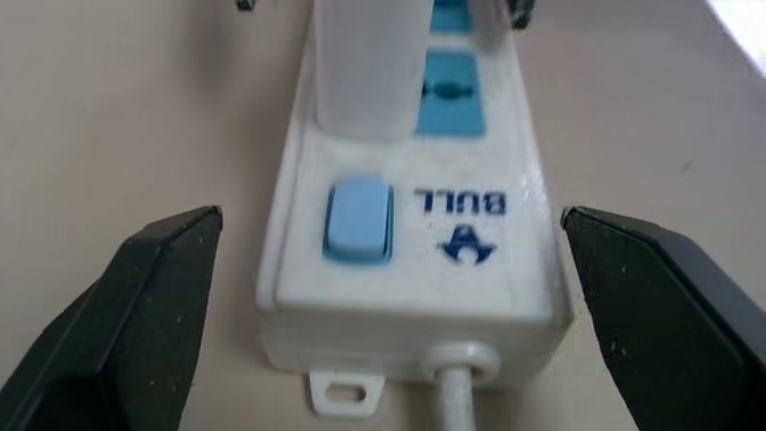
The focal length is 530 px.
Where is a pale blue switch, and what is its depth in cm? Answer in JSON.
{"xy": [357, 220], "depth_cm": 9.6}
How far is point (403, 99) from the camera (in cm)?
10.4
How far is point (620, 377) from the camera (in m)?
0.081
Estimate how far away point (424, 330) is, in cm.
9.1
